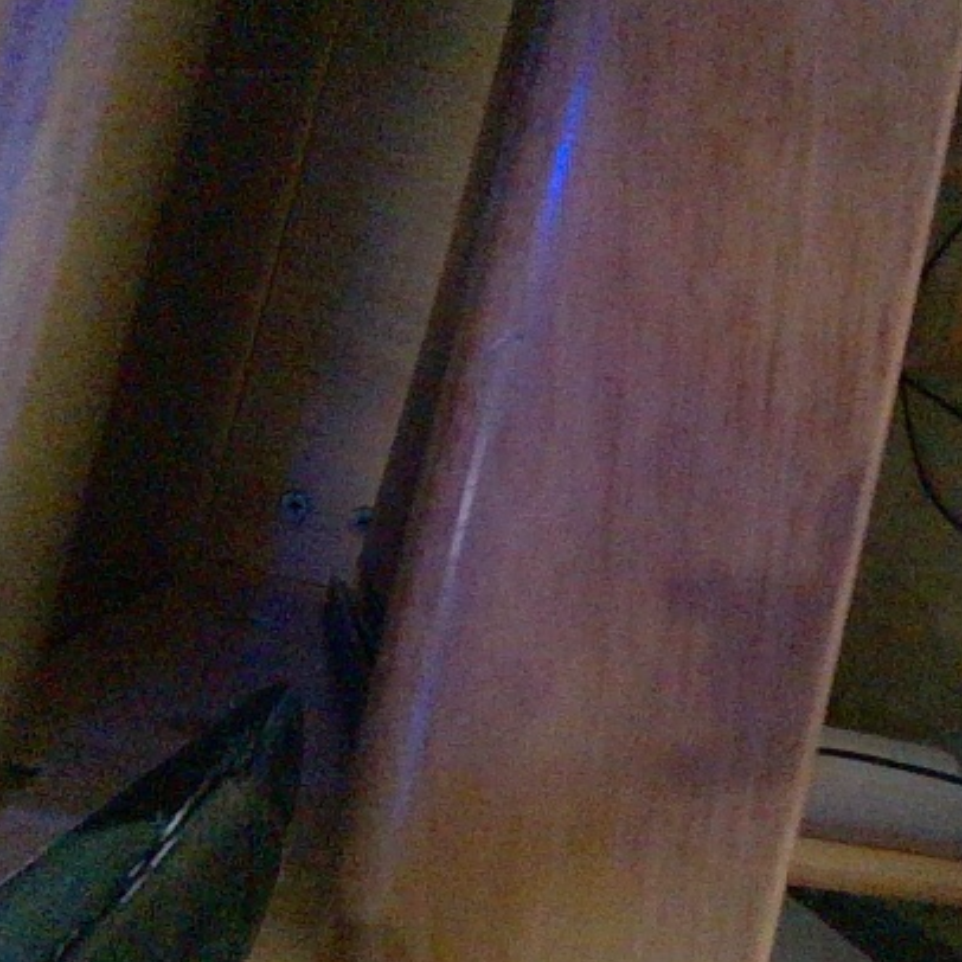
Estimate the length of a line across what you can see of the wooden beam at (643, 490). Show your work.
Physical size ≈ 4.6 cm
Edges: (421, 444), (861, 537)
Apparent size = √((861 - 421)² + (537 - 444)²) = 450 px
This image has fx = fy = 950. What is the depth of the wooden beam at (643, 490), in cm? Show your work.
Distance from the camera = focal length × physical size / apparent size = 950 × 4.6 / 450 = 9.7 cm
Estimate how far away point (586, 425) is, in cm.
9.2
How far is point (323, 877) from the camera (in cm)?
10.2
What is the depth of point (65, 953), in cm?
6.4
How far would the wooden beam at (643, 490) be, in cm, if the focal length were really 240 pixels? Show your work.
Distance from the camera = focal length × physical size / apparent size = 240 × 4.6 / 450 = 2.5 cm
